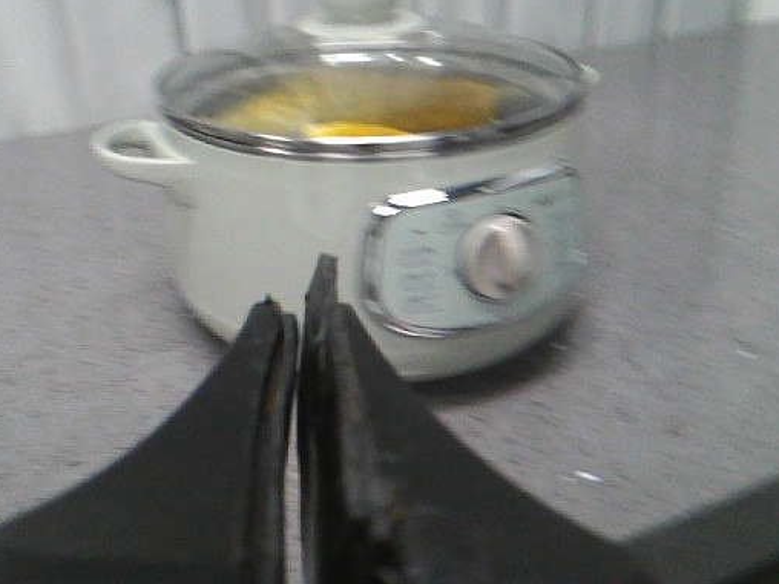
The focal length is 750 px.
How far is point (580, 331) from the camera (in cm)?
42.8
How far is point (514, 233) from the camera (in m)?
0.34
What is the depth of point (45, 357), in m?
0.43
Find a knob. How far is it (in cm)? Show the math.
Position in the image: (499, 247)
Edges: (499, 213), (499, 299)
Span in the image = 299 - 213 = 86 px
Physical span ≈ 4.0 cm
Distance = focal length · physical span / span in the image = 750 · 4.0 / 86 = 34.9 cm
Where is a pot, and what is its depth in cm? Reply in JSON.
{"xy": [390, 140], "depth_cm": 32.5}
